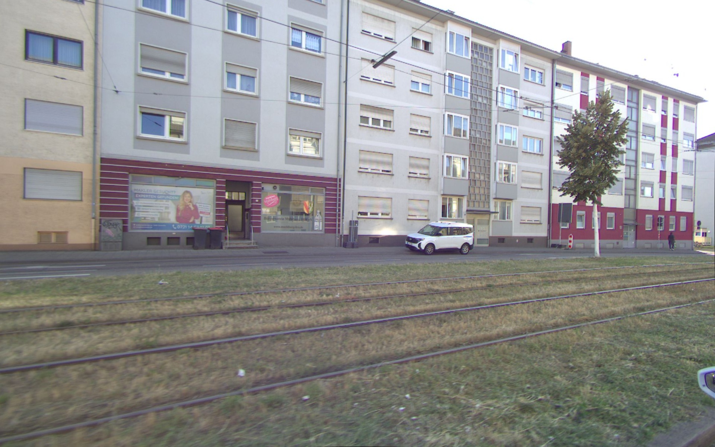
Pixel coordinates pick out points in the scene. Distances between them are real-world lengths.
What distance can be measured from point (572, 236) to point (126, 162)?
3394 cm

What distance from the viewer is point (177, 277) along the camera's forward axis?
947cm

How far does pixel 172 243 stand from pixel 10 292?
36.2 feet

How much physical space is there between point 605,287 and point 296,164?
16151 millimetres

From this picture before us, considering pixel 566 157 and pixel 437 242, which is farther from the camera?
pixel 437 242

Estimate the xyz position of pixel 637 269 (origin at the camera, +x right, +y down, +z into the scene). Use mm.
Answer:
(9838, 1487, 12995)

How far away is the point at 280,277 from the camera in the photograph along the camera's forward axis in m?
9.72

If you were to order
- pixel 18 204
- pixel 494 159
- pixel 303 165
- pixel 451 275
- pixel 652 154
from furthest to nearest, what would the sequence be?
pixel 652 154 > pixel 494 159 > pixel 303 165 > pixel 18 204 > pixel 451 275

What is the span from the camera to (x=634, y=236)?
36660mm

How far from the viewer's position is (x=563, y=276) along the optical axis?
1105cm

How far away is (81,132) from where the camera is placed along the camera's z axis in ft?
52.9

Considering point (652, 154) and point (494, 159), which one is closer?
point (494, 159)

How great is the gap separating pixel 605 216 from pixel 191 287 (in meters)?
38.6

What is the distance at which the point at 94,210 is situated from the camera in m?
16.4

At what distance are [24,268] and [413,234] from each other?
17.0 meters

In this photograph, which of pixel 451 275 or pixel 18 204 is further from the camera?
pixel 18 204

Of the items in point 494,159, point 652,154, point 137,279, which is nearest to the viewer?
point 137,279

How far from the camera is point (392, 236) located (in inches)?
949

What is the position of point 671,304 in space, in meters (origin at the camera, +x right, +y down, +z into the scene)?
(6.20, 1.49, 7.30)

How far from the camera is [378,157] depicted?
77.5 feet

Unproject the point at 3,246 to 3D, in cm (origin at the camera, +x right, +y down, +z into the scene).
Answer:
(-1451, 79, 1493)

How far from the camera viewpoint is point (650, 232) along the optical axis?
3779 centimetres

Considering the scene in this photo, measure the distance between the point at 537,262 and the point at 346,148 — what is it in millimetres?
12619
